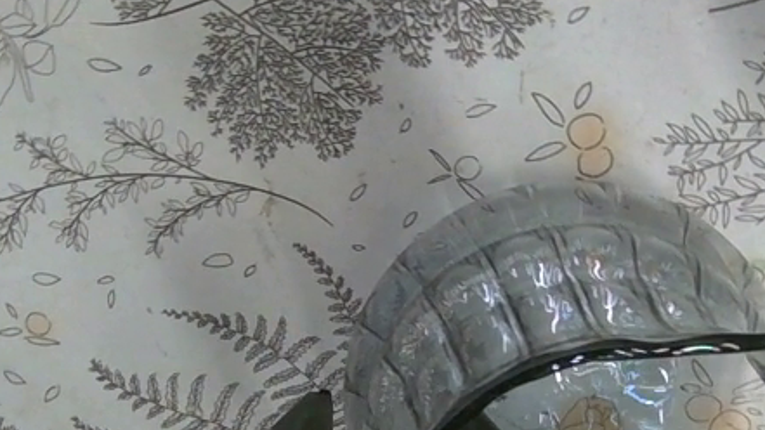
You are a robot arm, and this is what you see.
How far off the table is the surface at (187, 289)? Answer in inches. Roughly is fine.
0 inches.
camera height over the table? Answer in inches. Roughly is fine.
8 inches.
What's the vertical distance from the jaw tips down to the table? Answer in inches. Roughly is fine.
2 inches.
